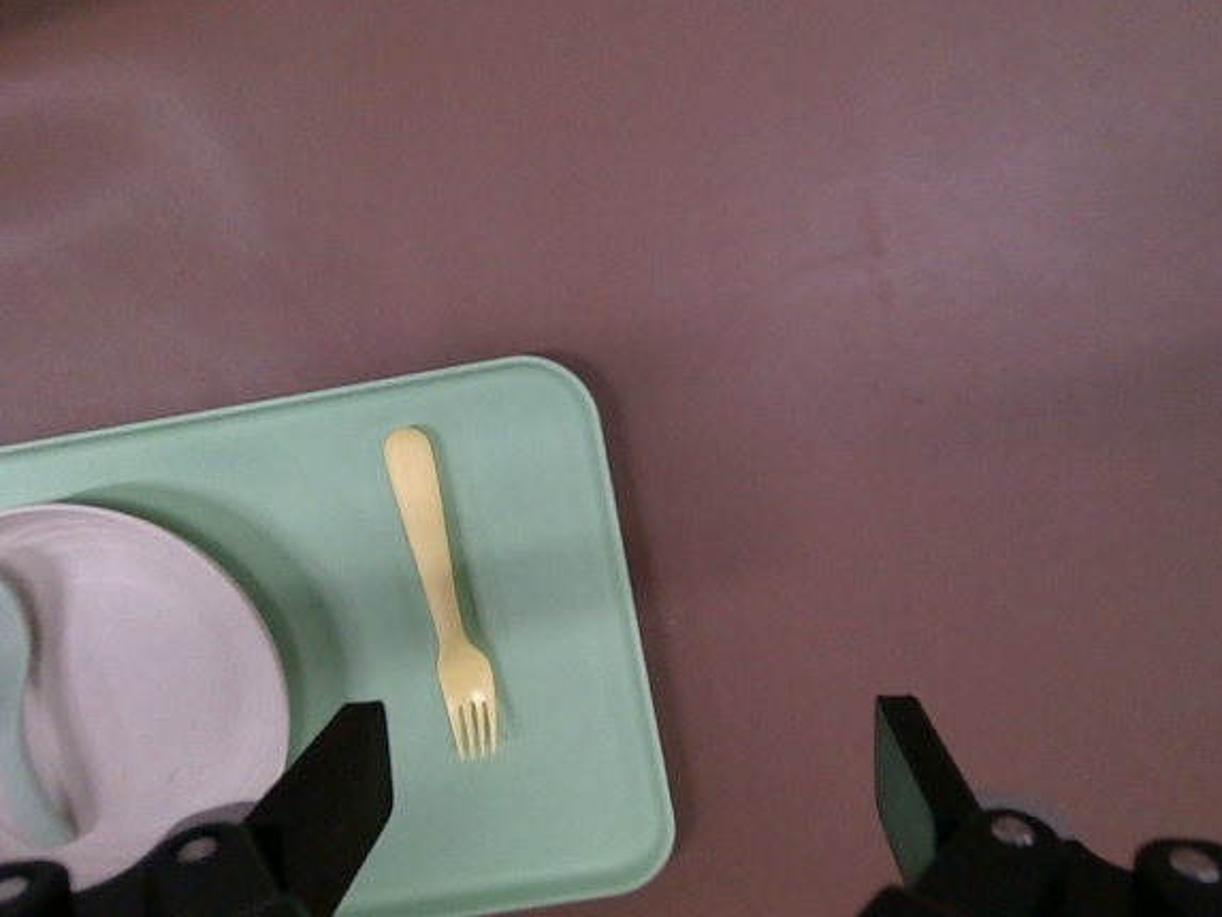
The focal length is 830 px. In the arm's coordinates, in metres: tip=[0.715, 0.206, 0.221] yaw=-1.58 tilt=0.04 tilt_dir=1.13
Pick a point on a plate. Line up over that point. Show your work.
Plate: at (158, 702)
Going straight down, the gripper lands at: (675, 488)
Error right in the image ≈ -0.246 m
Error up in the image ≈ -0.100 m
Image right, in the arm's axes = (cos(yaw), sin(yaw)) = (cos(-1.58), sin(-1.58)) = (-0.009, -1.000)
Image up, in the arm's axes = (-sin(yaw), cos(yaw)) = (1.000, -0.009)
Move = error right · image right + error up · image up = -0.246 · (-0.009, -1.000) + (-0.100) · (1.000, -0.009) = (-0.098, 0.247) m
New position = tip + move = (0.715, 0.206) + (-0.098, 0.247) = (0.617, 0.453) m
Length of the move = √((-0.098)² + 0.247²) = 0.266 m
Lined up already (within 0.02 m)? 0.266 ≥ 0.02, so no
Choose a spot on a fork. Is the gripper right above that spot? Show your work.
Fork: at (461, 666)
Going straight down, the gripper lands at: (675, 488)
Error right in the image ≈ -0.102 m
Error up in the image ≈ -0.085 m
Image right, in the arm's axes = (cos(yaw), sin(yaw)) = (cos(-1.58), sin(-1.58)) = (-0.009, -1.000)
Image up, in the arm's axes = (-sin(yaw), cos(yaw)) = (1.000, -0.009)
Move = error right · image right + error up · image up = -0.102 · (-0.009, -1.000) + (-0.085) · (1.000, -0.009) = (-0.084, 0.103) m
New position = tip + move = (0.715, 0.206) + (-0.084, 0.103) = (0.631, 0.309) m
Length of the move = √((-0.084)² + 0.103²) = 0.133 m
Lined up (within 0.02 m)? 0.133 ≥ 0.02, so no
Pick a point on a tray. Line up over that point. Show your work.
Tray: at (278, 485)
Going straight down, the gripper lands at: (675, 488)
Error right in the image ≈ -0.185 m
Error up in the image ≈ 0.003 m
Image right, in the arm's axes = (cos(yaw), sin(yaw)) = (cos(-1.58), sin(-1.58)) = (-0.009, -1.000)
Image up, in the arm's axes = (-sin(yaw), cos(yaw)) = (1.000, -0.009)
Move = error right · image right + error up · image up = -0.185 · (-0.009, -1.000) + 0.003 · (1.000, -0.009) = (0.005, 0.185) m
New position = tip + move = (0.715, 0.206) + (0.005, 0.185) = (0.720, 0.391) m
Length of the move = √(0.005² + 0.185²) = 0.185 m
Lined up already (within 0.02 m)? 0.185 ≥ 0.02, so no
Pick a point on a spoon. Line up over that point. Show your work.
Spoon: at (39, 819)
Going straight down, the gripper lands at: (675, 488)
Error right in the image ≈ -0.299 m
Error up in the image ≈ -0.152 m
Image right, in the arm's axes = (cos(yaw), sin(yaw)) = (cos(-1.58), sin(-1.58)) = (-0.009, -1.000)
Image up, in the arm's axes = (-sin(yaw), cos(yaw)) = (1.000, -0.009)
Move = error right · image right + error up · image up = -0.299 · (-0.009, -1.000) + (-0.152) · (1.000, -0.009) = (-0.149, 0.300) m
New position = tip + move = (0.715, 0.206) + (-0.149, 0.300) = (0.566, 0.506) m
Length of the move = √((-0.149)² + 0.300²) = 0.335 m
Lined up already (within 0.02 m)? 0.335 ≥ 0.02, so no
